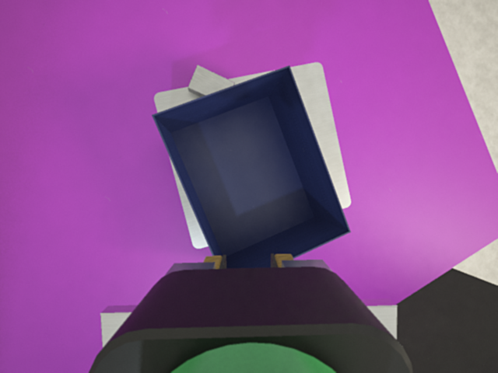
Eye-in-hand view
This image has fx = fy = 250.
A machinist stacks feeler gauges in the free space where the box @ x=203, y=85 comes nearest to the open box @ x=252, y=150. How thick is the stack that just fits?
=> 0.4 cm
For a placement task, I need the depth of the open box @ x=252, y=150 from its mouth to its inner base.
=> 10.2 cm
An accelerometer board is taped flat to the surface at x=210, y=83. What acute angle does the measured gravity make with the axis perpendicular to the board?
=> 0°
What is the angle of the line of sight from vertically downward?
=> 9°
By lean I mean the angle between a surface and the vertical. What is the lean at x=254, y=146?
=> 90°
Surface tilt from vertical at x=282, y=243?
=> 0°
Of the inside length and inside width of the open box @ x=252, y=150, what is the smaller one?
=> 15.6 cm
